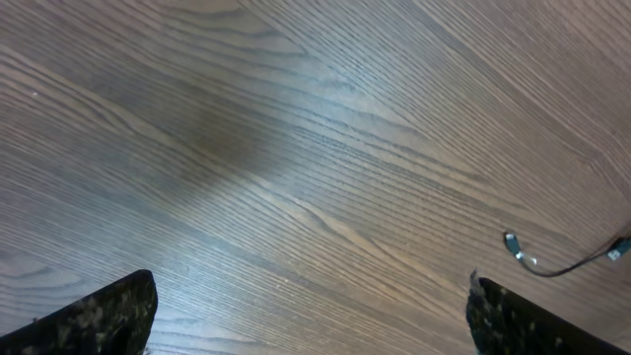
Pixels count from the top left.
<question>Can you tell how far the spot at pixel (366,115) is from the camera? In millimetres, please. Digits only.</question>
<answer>308</answer>
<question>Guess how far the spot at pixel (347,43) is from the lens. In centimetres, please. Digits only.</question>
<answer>28.7</answer>
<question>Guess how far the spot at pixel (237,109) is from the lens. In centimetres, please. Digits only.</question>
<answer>28.4</answer>
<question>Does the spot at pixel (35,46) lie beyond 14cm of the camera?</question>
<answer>Yes.</answer>
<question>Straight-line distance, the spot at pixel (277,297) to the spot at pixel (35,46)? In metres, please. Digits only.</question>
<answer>0.303</answer>
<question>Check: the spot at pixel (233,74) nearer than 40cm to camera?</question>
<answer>Yes.</answer>
